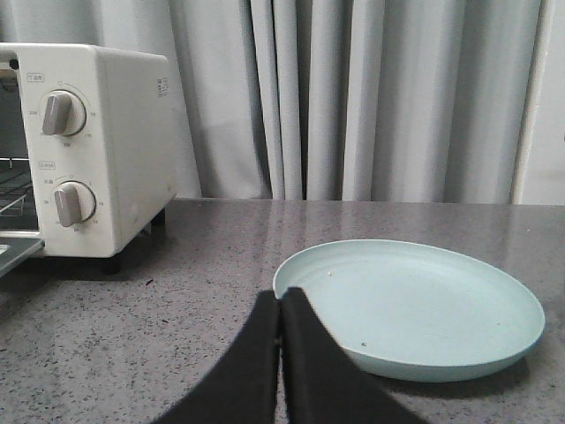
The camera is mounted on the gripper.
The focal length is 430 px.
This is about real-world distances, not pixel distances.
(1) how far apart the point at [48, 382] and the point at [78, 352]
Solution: Approx. 3.0 cm
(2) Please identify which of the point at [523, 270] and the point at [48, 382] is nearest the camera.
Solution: The point at [48, 382]
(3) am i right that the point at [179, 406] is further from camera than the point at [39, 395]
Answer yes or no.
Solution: No
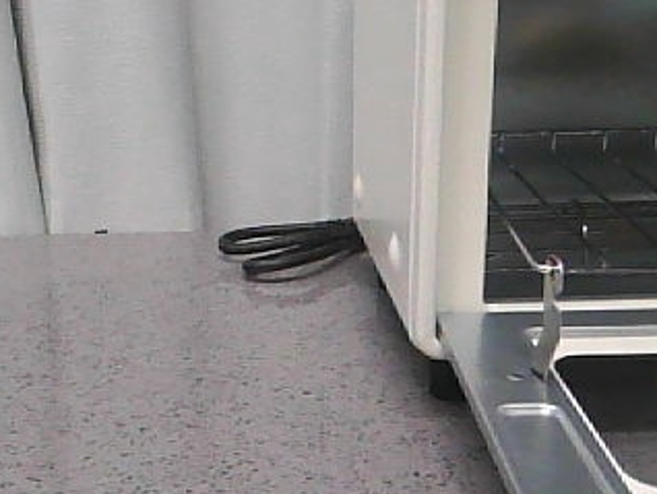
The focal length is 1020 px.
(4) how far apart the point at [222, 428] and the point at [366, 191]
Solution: Approx. 16.9 cm
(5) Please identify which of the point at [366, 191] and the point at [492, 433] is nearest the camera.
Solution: The point at [492, 433]
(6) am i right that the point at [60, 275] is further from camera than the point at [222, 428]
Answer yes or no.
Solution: Yes
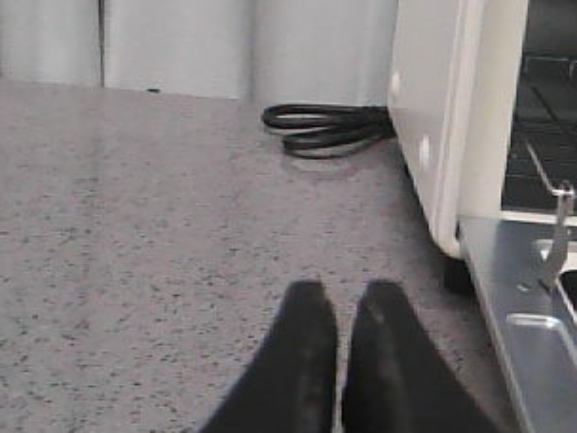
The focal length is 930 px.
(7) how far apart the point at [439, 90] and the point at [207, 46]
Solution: Approx. 30.6 cm
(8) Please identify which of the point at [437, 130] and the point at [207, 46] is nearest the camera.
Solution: The point at [437, 130]
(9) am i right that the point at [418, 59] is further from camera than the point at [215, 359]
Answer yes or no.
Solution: Yes
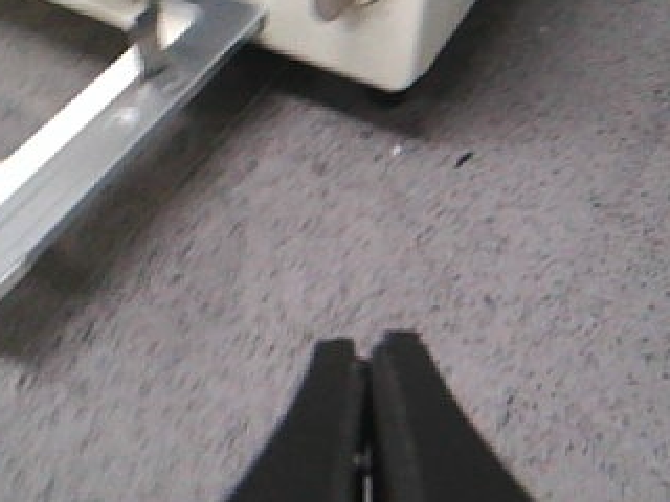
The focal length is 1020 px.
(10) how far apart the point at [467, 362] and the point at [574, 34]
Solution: Approx. 20.4 cm
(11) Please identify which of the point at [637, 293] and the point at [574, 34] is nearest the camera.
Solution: The point at [637, 293]
